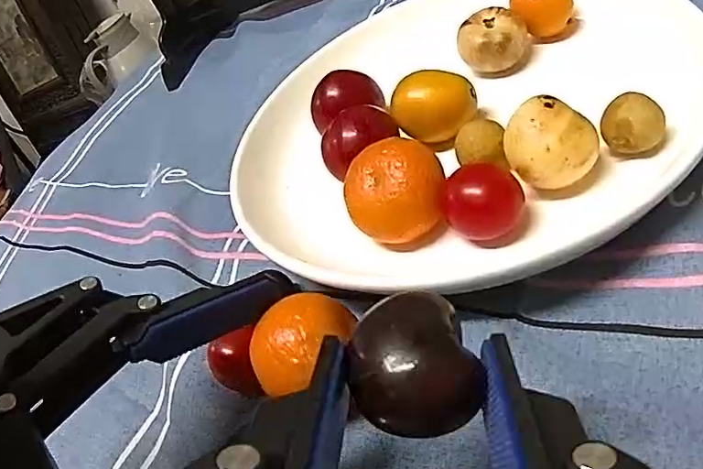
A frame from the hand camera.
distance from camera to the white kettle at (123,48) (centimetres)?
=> 99.2 centimetres
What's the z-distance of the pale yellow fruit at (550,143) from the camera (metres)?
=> 0.213 metres
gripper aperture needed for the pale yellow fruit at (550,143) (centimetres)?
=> 3.8 centimetres
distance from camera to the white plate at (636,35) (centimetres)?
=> 28.0 centimetres
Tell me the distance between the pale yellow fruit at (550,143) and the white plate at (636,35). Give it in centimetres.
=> 11.7 centimetres
